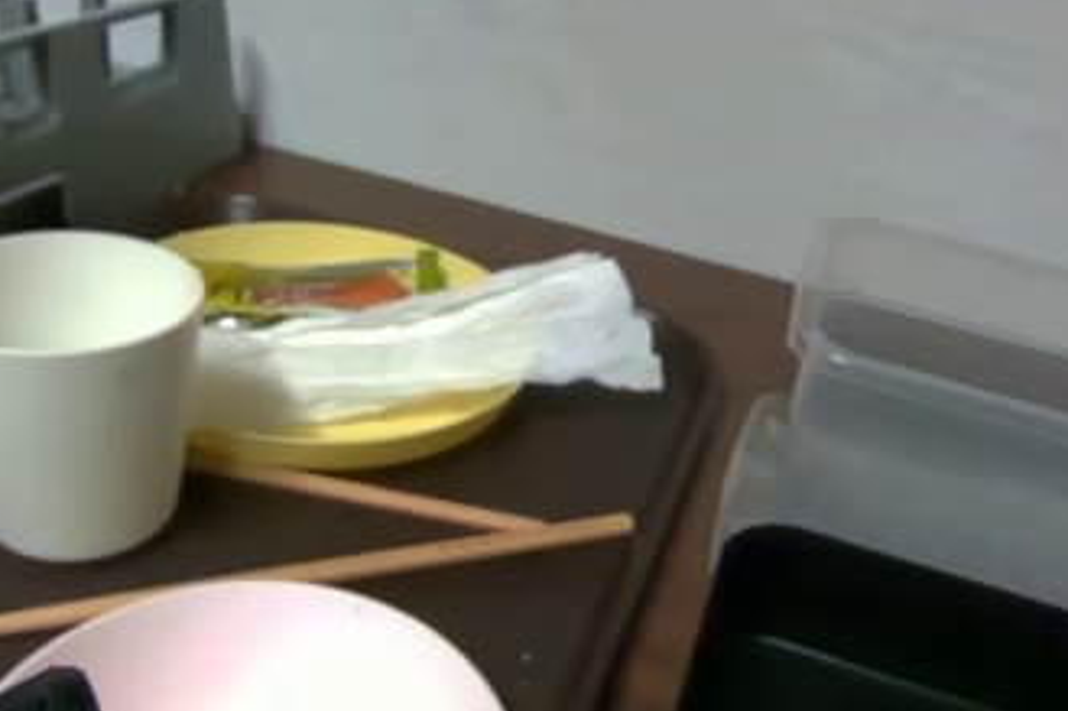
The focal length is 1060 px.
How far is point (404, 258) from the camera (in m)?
0.497
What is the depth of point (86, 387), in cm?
28.1
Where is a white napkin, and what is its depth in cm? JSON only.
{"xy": [543, 326], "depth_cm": 44.8}
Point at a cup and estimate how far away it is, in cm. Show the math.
Position in the image: (53, 316)
Edge pixels: (55, 232), (55, 560)
Span in pixels = 560 - 232 = 328 px
Physical span: about 10.1 cm
Distance from the camera = focal length * physical span / span in pixels = 1060 * 10.1 / 328 = 32.6 cm
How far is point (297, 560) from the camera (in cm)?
34.3
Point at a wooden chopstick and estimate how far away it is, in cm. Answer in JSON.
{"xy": [566, 534], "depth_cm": 37.5}
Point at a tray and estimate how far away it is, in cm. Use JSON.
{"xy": [589, 452], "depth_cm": 42.8}
